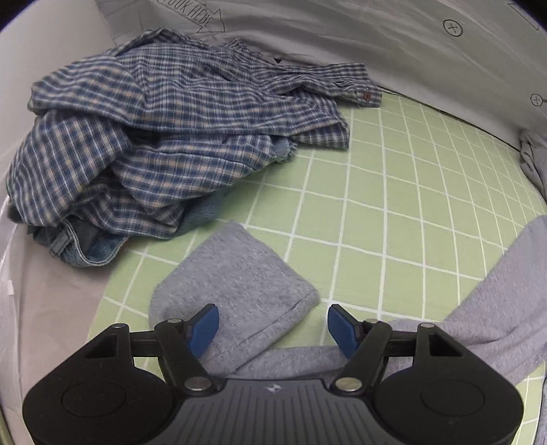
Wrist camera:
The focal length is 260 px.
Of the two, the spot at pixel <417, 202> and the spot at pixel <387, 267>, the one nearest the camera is the spot at pixel <387, 267>.
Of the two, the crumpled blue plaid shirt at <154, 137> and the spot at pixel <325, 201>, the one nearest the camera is the crumpled blue plaid shirt at <154, 137>.
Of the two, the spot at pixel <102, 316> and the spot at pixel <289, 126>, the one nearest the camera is the spot at pixel <102, 316>.
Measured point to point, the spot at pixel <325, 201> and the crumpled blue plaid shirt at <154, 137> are 15.8 cm apart.
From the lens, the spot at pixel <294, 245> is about 19.9 cm away.
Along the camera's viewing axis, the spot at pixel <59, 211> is 14.2 cm out.
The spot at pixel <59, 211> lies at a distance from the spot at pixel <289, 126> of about 22.2 cm.
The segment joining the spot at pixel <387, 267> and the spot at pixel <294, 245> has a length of 7.8 cm.
